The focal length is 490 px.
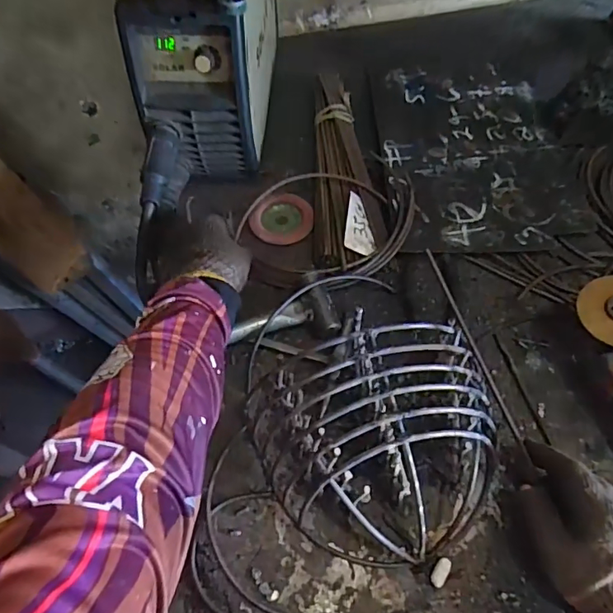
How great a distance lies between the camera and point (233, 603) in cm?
41.0

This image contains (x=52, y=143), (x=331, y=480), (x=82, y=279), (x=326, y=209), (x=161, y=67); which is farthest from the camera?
(x=82, y=279)

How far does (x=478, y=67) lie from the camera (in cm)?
78.0

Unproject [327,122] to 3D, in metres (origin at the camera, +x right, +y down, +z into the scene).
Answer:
(0.029, -0.260, 0.685)

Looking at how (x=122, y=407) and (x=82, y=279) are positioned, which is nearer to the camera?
(x=122, y=407)

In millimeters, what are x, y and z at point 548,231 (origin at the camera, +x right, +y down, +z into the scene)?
(301, -93, 605)

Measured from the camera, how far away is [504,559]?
0.430m

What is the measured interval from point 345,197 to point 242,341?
0.232 metres

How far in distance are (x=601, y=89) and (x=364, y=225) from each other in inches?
14.32

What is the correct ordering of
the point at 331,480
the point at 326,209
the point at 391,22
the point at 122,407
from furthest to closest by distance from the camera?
the point at 391,22, the point at 326,209, the point at 331,480, the point at 122,407

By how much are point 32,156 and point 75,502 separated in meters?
0.956

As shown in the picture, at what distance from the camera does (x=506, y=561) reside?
1.405 ft

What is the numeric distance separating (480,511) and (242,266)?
332 mm

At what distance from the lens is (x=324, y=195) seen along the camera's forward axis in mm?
629

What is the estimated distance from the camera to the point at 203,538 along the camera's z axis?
0.433 metres

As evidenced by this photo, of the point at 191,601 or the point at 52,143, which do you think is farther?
the point at 52,143

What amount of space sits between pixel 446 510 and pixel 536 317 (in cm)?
25.3

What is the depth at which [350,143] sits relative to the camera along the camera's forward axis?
0.658 metres

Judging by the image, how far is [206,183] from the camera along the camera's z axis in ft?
2.172

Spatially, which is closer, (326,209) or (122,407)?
(122,407)

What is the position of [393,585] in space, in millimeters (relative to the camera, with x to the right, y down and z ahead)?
(76, 241, 420)

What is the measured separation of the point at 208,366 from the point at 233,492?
153mm

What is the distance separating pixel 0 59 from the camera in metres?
0.828
